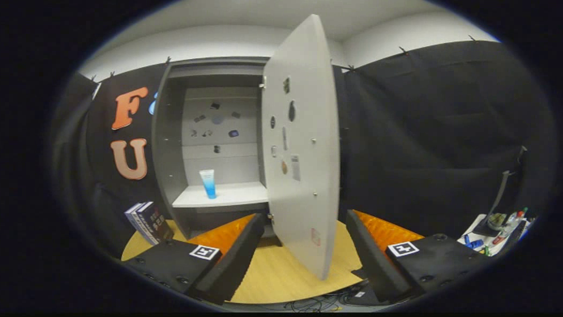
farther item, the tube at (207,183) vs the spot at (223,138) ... the spot at (223,138)
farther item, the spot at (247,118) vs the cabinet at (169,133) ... the spot at (247,118)
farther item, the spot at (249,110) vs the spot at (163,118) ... the spot at (249,110)
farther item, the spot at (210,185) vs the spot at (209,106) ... the spot at (209,106)
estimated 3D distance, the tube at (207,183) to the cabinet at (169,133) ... 0.270 m
